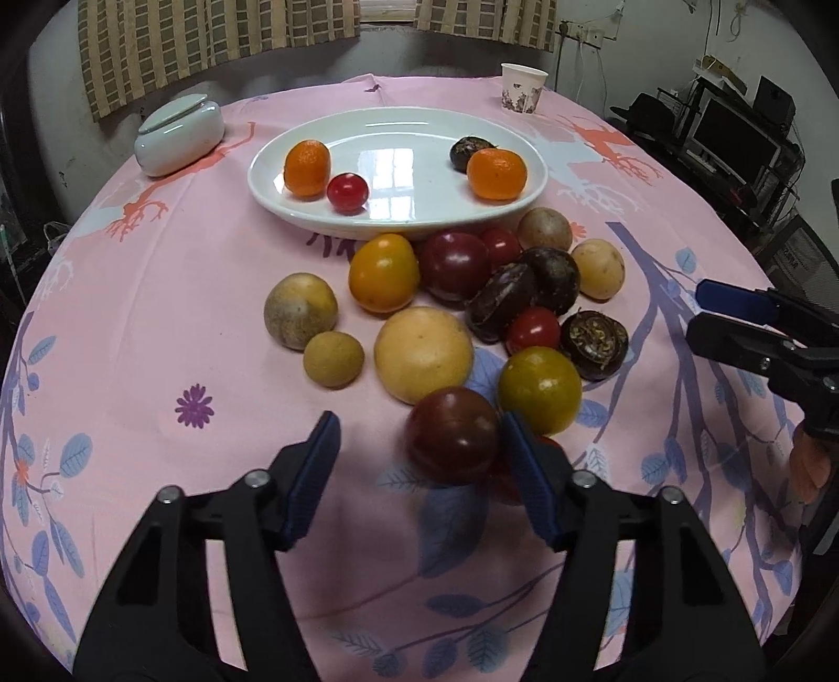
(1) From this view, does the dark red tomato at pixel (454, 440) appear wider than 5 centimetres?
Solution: no
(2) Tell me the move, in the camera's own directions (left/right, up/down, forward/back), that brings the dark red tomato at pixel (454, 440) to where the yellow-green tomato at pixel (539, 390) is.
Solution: 3.6 centimetres right, then 1.5 centimetres up, then 1.3 centimetres forward
